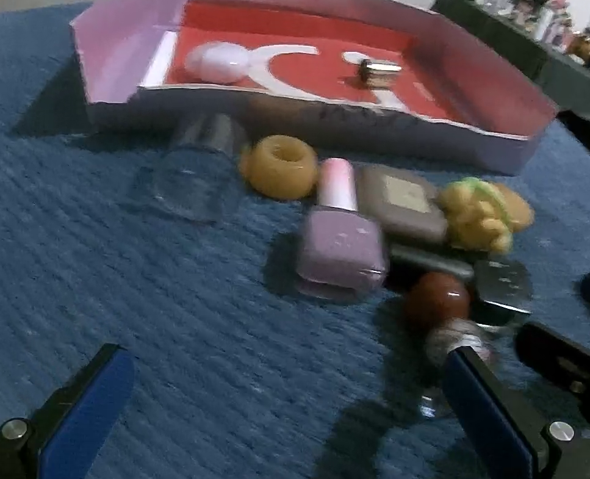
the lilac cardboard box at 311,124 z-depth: 0.197 m
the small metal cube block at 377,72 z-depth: 0.297 m
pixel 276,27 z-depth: 0.341 m
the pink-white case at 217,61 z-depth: 0.238 m
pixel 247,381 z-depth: 0.121 m
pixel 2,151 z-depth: 0.166 m
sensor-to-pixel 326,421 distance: 0.117 m
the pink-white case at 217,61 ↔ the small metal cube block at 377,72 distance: 0.140 m
